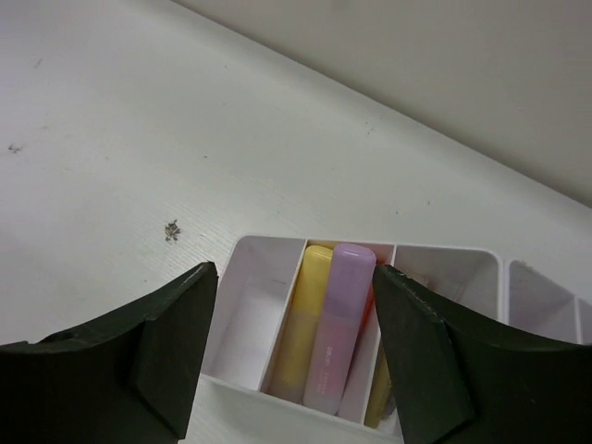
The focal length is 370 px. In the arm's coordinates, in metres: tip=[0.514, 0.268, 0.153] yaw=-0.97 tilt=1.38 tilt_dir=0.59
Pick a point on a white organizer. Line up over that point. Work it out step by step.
White organizer: at (506, 291)
Where the gripper would land: (288, 320)
Offset right in the image ≈ 0.100 m
Offset up in the image ≈ -0.001 m
Image right, in the arm's axes = (cos(yaw), sin(yaw)) = (cos(-0.97), sin(-0.97)) = (0.565, -0.825)
Image up, in the arm's axes = (-sin(yaw), cos(yaw)) = (0.825, 0.565)
Move = offset right · image right + offset up · image up = 0.100 · (0.565, -0.825) + (-0.001) · (0.825, 0.565) = (0.056, -0.083) m
New position = tip + move = (0.514, 0.268) + (0.056, -0.083) = (0.570, 0.185) m
Length of the move = √(0.056² + (-0.083)²) = 0.100 m
Lined up before moving (within 0.02 m)? 0.100 ≥ 0.02, so no
